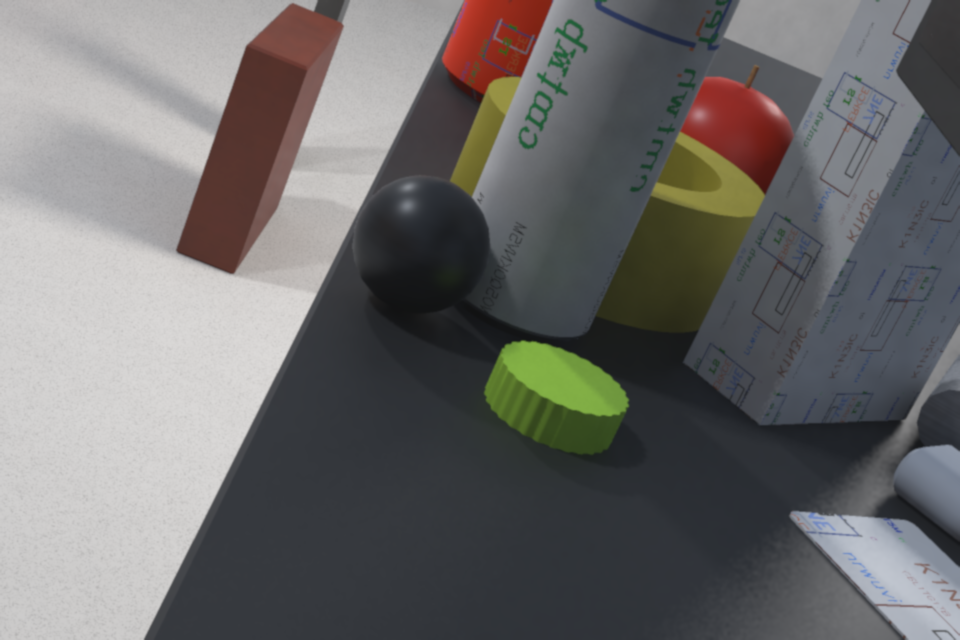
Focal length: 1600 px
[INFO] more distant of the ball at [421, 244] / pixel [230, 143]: pixel [230, 143]
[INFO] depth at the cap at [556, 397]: 45.5 cm
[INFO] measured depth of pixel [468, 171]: 58.5 cm
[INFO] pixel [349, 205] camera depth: 262.0 cm
